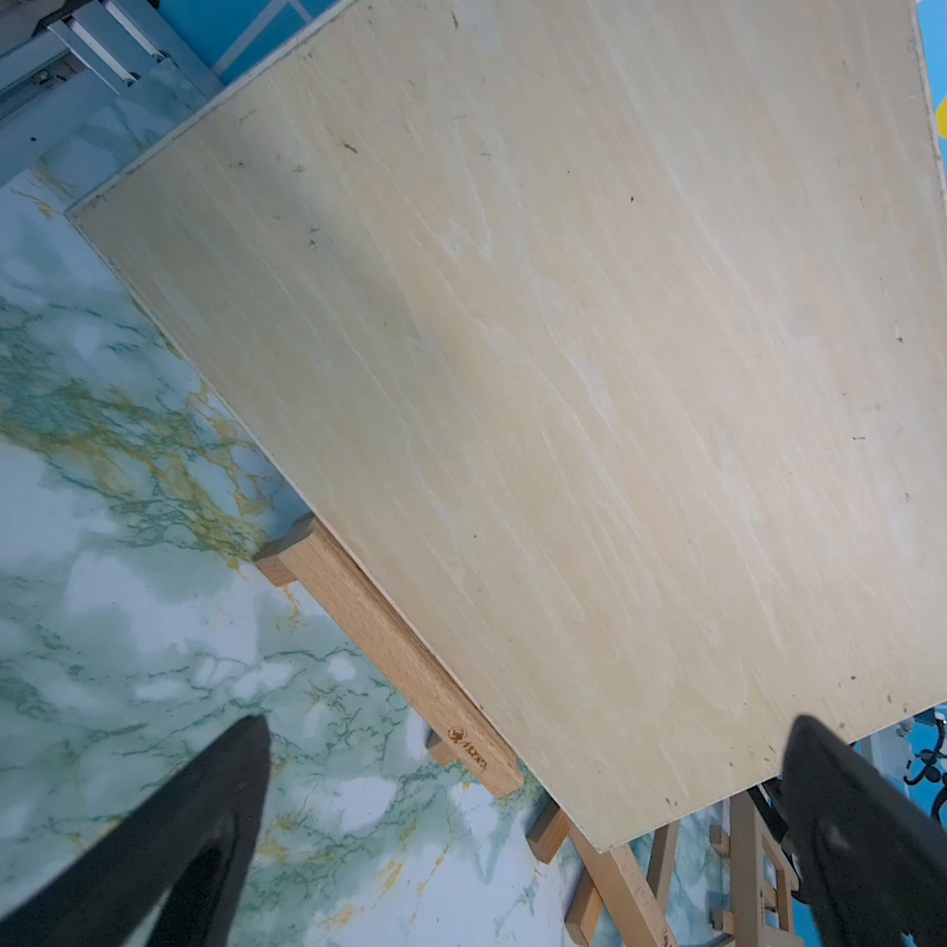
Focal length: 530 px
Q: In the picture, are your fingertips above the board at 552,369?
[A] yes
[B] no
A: B
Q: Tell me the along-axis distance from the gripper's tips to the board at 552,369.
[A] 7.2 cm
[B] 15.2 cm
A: B
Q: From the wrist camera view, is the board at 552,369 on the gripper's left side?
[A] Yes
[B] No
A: B
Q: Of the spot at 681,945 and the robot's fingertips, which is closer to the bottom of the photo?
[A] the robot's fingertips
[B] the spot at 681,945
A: B
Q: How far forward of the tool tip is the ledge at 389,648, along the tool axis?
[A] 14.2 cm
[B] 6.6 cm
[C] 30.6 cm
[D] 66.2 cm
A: A
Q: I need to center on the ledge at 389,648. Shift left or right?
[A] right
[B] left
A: B
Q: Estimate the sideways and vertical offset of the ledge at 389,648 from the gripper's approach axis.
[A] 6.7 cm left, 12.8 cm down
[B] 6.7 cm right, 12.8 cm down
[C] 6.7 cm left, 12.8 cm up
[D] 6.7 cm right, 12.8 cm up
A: A
